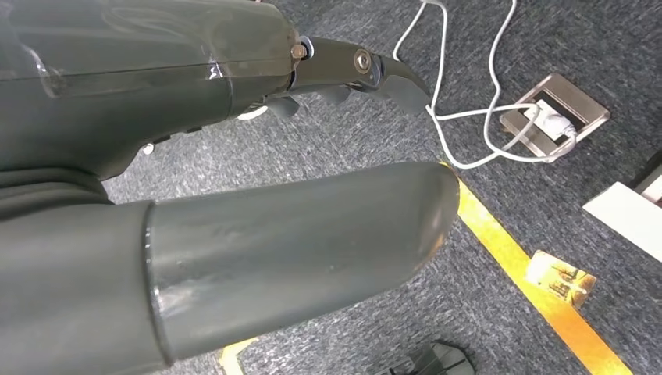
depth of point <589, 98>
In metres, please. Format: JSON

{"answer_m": 0.566}

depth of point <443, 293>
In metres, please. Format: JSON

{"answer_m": 0.633}

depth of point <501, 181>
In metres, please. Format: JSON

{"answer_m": 0.617}

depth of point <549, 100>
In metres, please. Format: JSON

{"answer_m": 0.595}

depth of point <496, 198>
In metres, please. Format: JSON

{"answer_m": 0.616}

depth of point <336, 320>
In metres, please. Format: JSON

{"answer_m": 0.730}

